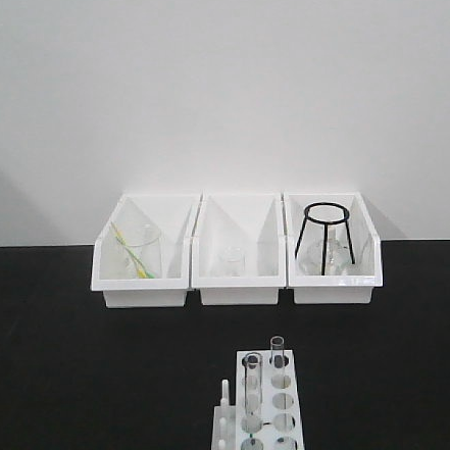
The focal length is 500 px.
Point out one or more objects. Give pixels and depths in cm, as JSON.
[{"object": "small glass beaker", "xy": [231, 259], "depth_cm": 96.6}, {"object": "glass beaker with green stirrer", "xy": [143, 246], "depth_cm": 100.3}, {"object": "black metal tripod stand", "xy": [344, 219], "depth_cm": 99.6}]
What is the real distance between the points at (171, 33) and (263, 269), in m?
0.457
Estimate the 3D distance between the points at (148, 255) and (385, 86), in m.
0.550
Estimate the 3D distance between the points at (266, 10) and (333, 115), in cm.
22.1
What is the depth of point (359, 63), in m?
0.901
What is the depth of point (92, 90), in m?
0.915
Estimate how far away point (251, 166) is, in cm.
97.8
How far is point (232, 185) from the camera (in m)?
0.992
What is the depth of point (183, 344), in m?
0.767
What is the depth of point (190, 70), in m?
0.898
